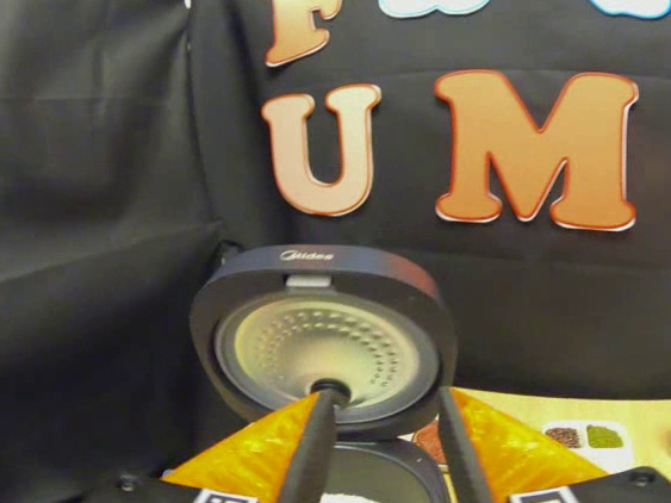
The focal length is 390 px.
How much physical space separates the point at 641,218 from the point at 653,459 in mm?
464

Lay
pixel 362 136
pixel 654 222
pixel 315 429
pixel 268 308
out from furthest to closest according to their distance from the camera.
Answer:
1. pixel 362 136
2. pixel 654 222
3. pixel 268 308
4. pixel 315 429

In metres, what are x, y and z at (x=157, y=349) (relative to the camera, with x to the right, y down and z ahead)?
(-0.470, 0.293, 0.894)

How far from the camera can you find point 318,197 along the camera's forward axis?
0.817m

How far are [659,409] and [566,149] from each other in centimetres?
59.2

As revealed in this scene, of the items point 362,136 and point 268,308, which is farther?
point 362,136

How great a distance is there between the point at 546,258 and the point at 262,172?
2.378ft

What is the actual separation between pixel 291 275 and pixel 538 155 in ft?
1.751

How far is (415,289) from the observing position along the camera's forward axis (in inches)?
7.20

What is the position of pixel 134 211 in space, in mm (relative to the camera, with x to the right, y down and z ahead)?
(-491, -103, 827)

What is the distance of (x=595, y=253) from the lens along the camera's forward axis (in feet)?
1.708

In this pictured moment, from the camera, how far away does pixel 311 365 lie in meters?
0.243

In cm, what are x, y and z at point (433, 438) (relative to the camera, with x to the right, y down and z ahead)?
(13.5, 31.4, 48.5)

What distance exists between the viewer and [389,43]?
2.117ft

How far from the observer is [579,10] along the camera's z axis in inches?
17.03

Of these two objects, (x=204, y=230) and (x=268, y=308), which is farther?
(x=204, y=230)

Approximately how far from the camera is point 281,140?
2.776ft

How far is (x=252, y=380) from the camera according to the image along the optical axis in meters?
0.254

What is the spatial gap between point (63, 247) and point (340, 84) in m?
0.703

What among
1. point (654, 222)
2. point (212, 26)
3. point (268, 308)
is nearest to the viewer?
point (268, 308)

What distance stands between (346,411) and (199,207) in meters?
0.910

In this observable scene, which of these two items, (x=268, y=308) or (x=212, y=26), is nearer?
(x=268, y=308)

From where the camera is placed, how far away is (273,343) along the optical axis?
0.236 m
